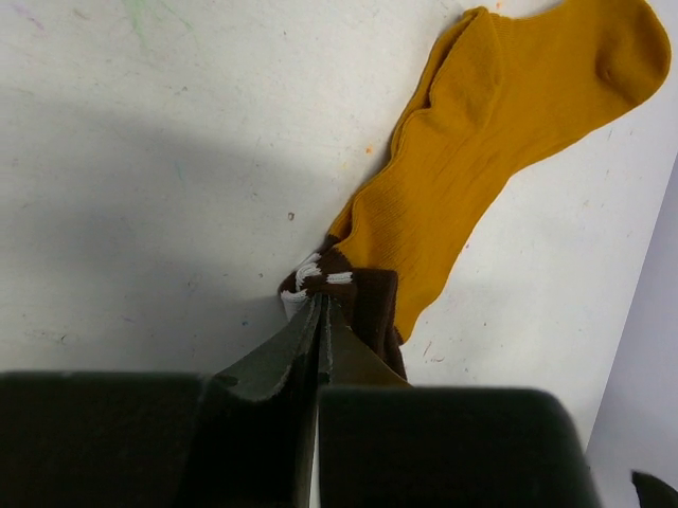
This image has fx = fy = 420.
1. If we only count the gripper's forward direction, how far is the sock @ (512, 90) from the fingertips? Give it in centimetres. Digits only.
11.9
2. Where is the sock @ (512, 90) left-right relative to the gripper fingers, and how far? Give it in centimetres. Digits only. Use signs: + is right.
+9.3
